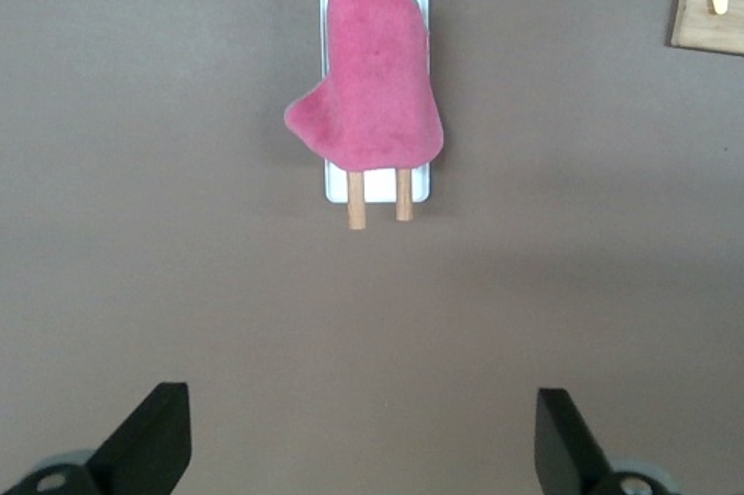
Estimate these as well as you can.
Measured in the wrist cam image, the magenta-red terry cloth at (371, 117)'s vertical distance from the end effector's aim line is 10.0 centimetres up.
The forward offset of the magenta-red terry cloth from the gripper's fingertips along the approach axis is 32.3 centimetres.
